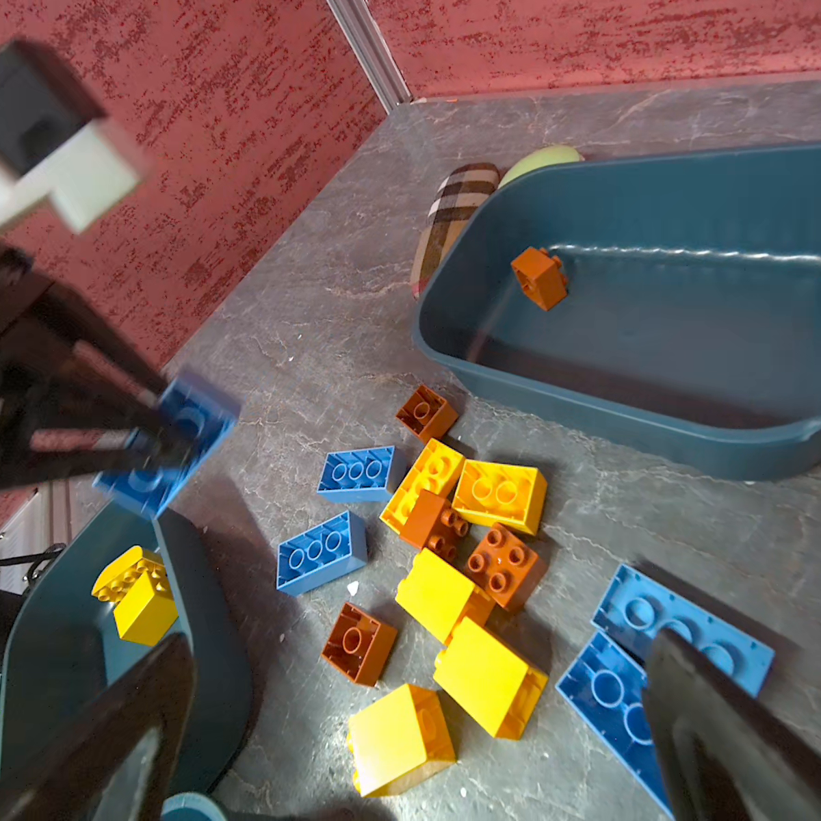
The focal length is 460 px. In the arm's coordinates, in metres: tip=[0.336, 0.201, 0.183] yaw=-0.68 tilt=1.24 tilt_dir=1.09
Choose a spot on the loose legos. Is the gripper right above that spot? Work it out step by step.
Loose legos: at (499, 491)
Where the gripper would land: (593, 746)
Offset right in the image ≈ -0.018 m
Offset up in the image ≈ 0.116 m
Image right, in the arm's axes = (cos(yaw), sin(yaw)) = (cos(-0.68), sin(-0.68)) = (0.778, -0.629)
Image up, in the arm's axes = (-sin(yaw), cos(yaw)) = (0.629, 0.778)
Move = offset right * image right + offset up * image up = -0.018 * (0.778, -0.629) + 0.116 * (0.629, 0.778) = (0.059, 0.102) m
Goal = tip + move = (0.336, 0.201) + (0.059, 0.102) = (0.395, 0.303) m
Length of the move = sqrt(0.059^2 + 0.102^2) = 0.118 m
Lined up (within 0.02 m)? 0.118 >= 0.02, so no
